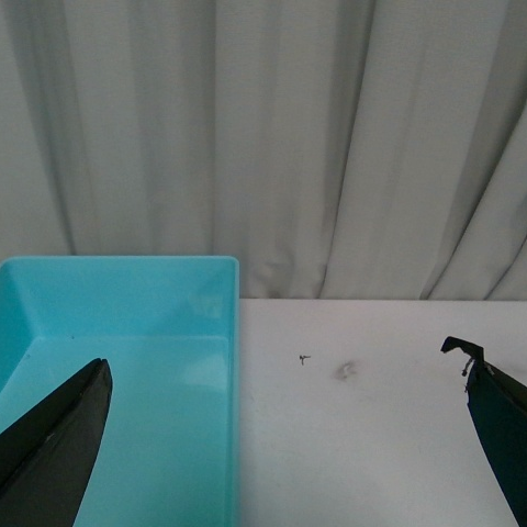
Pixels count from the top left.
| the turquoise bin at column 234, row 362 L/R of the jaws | left |
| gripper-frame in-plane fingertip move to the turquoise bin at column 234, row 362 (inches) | 0.5 left; 6.2 down |
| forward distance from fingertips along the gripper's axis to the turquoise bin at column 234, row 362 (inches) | 6.9 |
